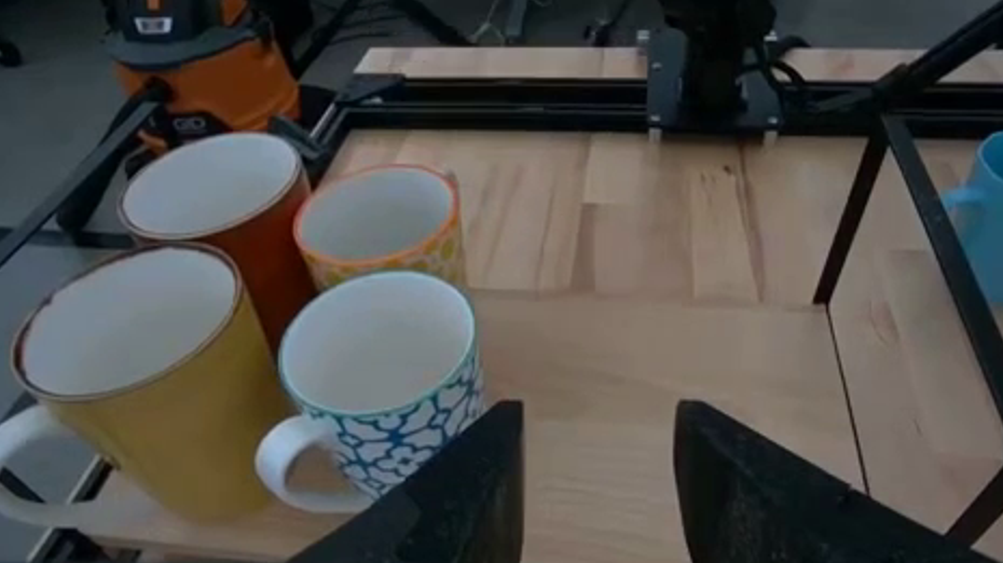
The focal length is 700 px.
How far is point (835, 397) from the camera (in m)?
0.395
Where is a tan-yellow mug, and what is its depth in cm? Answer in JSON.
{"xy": [143, 365], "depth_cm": 27.9}
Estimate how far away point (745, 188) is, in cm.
61.3
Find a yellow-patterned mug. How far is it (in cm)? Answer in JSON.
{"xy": [378, 223], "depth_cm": 36.1}
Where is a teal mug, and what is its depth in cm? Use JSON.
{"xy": [378, 346], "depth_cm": 29.8}
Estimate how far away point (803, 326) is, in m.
0.434
